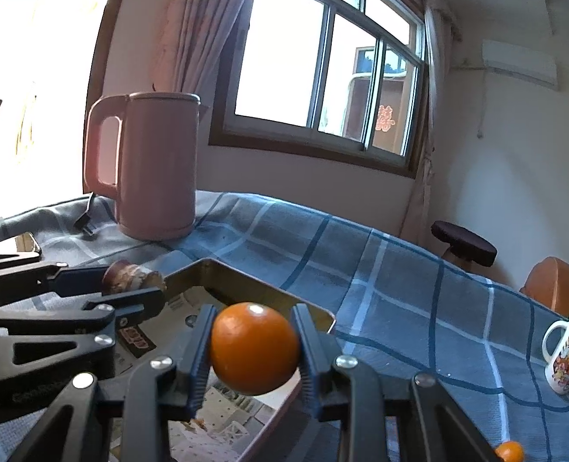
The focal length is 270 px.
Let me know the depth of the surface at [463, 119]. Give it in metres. I'd estimate 1.952 metres.
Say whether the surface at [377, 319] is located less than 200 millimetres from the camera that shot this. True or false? false
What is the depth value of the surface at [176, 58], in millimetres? The surface at [176, 58] sits about 788 millimetres away.
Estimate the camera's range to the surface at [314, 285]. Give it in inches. Depth: 13.6 inches.
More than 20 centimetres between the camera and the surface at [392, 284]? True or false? true
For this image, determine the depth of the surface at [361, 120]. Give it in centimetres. It's about 174.4 centimetres away.
